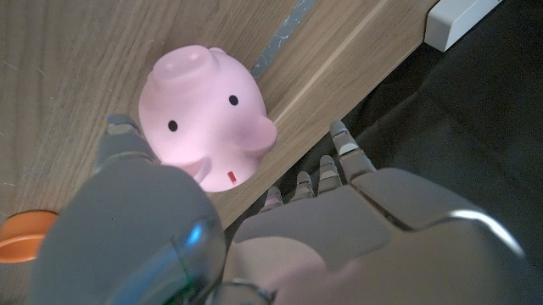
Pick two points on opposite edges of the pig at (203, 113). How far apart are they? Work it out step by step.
Physical size: about 11.0 cm
Edge pixels: (149, 75), (263, 156)
Size in pixels = sqrt((263 - 149)^2 + (156 - 75)^2) = 140 px
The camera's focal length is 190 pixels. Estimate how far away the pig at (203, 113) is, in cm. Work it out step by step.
Depth = focal length * physical size / size in pixels = 190 * 11.0 / 140 = 14.9 cm
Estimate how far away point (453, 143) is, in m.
0.309
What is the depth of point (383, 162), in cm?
37.0
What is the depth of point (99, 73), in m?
0.175
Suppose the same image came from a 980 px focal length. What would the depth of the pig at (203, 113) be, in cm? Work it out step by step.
Depth = focal length * physical size / size in pixels = 980 * 11.0 / 140 = 77.0 cm
